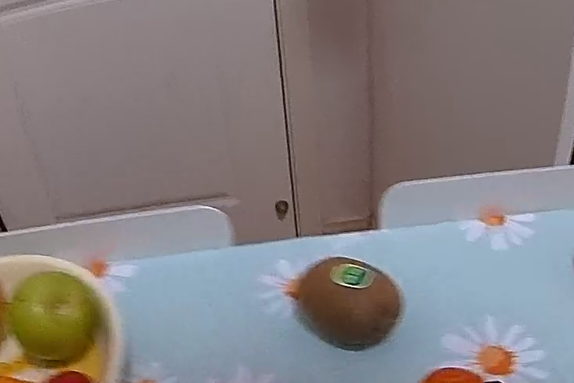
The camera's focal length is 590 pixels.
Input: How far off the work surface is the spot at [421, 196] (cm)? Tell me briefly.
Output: It's 2.4 cm up.
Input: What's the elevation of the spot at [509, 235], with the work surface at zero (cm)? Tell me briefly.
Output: Its height is 0.0 cm.
